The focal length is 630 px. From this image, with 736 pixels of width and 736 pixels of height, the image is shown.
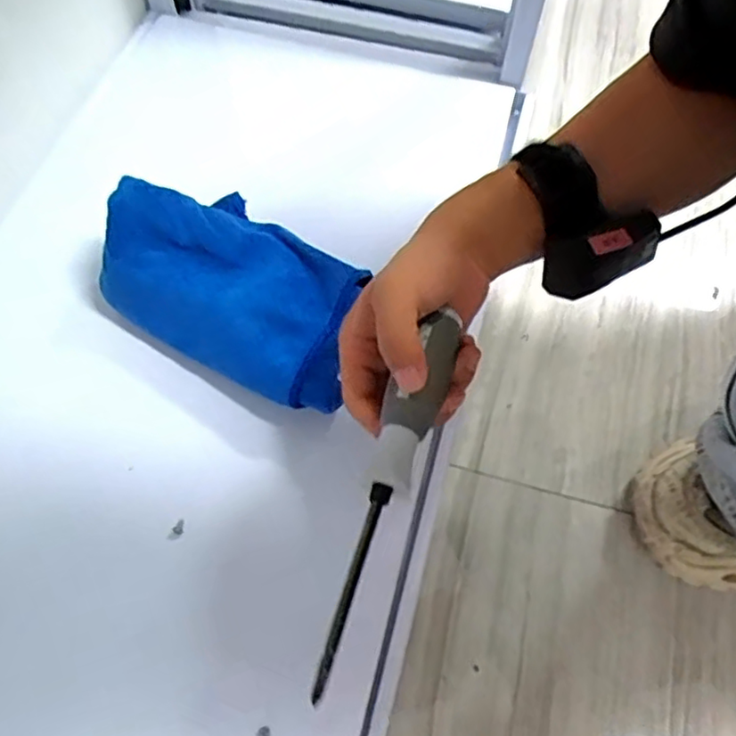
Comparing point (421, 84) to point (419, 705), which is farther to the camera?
point (421, 84)

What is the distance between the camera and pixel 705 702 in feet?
1.627

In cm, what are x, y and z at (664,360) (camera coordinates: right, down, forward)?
(29.6, -0.8, 63.0)

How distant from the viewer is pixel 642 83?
383 mm

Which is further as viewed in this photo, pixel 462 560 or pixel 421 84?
pixel 421 84

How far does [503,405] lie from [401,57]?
37.9cm

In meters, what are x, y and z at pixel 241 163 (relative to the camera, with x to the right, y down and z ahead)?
(-0.134, -0.218, 0.672)

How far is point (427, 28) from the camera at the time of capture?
0.681 m

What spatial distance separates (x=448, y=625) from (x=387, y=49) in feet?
1.876

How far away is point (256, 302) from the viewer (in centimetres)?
43.1

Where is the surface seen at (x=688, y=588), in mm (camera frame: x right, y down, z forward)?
(269, 185, 531)

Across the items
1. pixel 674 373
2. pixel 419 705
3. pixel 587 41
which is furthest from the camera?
pixel 587 41

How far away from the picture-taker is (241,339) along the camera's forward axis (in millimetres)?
431

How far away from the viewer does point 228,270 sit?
446mm

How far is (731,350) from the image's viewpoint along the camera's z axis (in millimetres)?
648

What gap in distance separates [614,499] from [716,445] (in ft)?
0.850

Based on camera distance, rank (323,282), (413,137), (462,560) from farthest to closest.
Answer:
(413,137), (462,560), (323,282)

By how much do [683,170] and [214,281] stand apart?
1.022 feet

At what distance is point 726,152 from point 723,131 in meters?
0.013

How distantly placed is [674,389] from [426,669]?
354 millimetres

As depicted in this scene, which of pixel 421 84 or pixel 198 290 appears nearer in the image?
pixel 198 290

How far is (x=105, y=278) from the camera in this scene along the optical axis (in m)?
0.455

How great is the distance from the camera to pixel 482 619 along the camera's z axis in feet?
1.709
